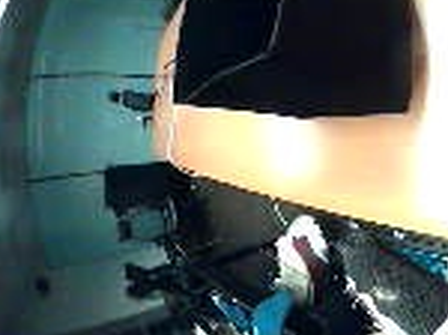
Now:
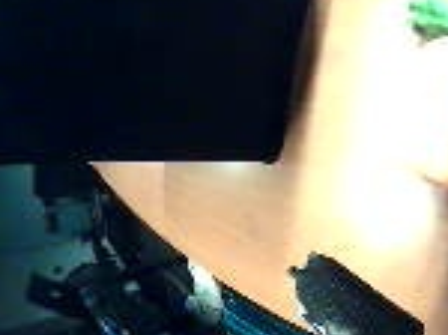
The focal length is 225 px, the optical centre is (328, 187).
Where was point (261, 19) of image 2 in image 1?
[398, 19]
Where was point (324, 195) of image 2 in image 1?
[446, 129]
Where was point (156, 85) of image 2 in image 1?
[371, 49]
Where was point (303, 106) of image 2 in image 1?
[421, 75]
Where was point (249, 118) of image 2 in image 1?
[399, 79]
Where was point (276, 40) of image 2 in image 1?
[404, 33]
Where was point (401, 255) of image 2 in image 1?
out of view
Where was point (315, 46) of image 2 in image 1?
[423, 36]
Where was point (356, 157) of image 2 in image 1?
out of view
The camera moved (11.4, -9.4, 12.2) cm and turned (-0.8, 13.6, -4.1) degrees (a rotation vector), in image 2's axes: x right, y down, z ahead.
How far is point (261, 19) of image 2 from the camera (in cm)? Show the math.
Match in image 1: (398, 19)
Lens distortion: too large to triangulate
Depth by eye ≈ 17.1 cm
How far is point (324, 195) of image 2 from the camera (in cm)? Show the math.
Match in image 1: (446, 129)
Lens distortion: too large to triangulate
Depth by eye ≈ 23.5 cm
